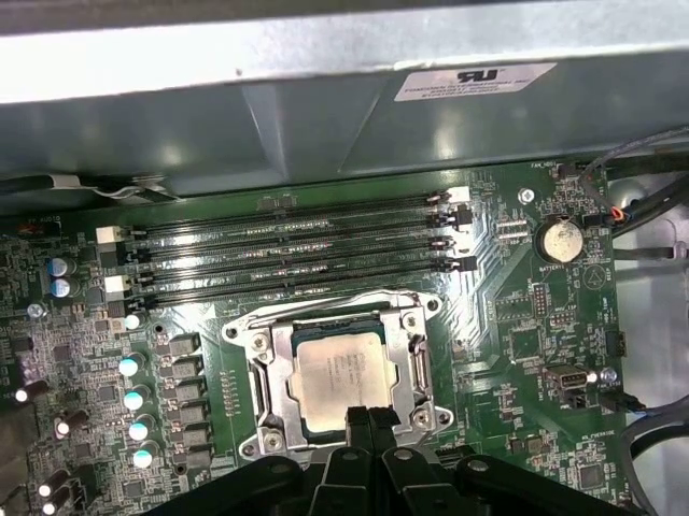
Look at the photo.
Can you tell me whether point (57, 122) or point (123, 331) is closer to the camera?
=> point (57, 122)
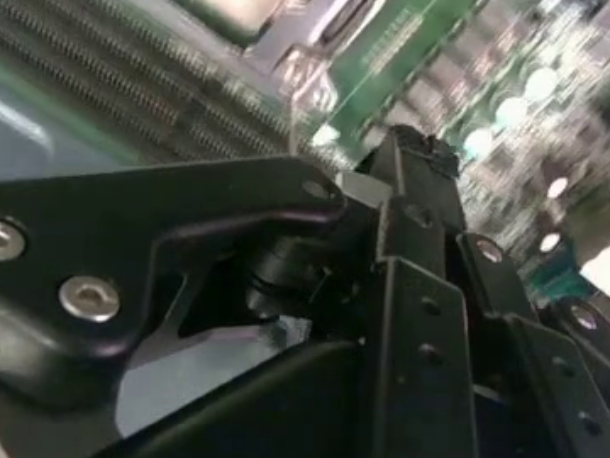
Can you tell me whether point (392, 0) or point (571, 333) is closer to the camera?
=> point (571, 333)
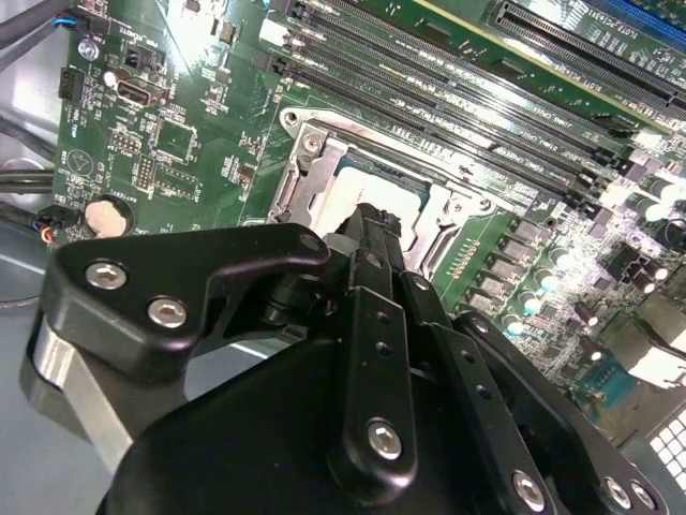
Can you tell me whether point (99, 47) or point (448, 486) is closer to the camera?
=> point (448, 486)
